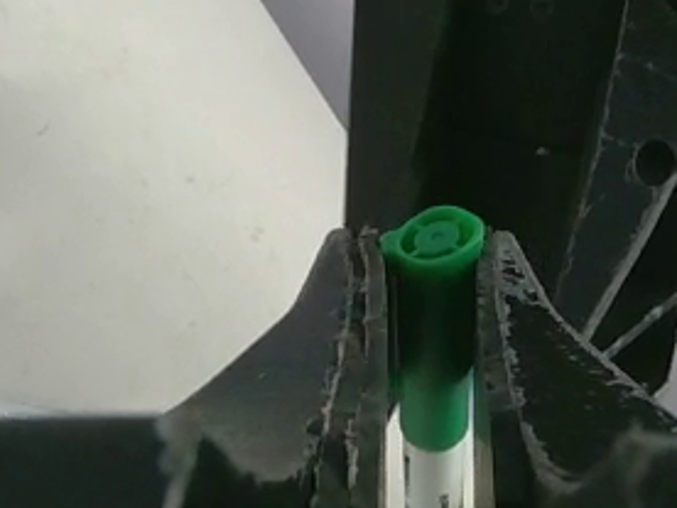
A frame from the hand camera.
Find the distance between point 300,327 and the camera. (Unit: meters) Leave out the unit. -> 0.103
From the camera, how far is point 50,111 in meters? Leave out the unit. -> 0.433
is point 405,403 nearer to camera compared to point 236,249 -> yes
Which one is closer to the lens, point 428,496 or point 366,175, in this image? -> point 428,496
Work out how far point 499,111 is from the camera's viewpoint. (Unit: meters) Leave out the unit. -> 0.209
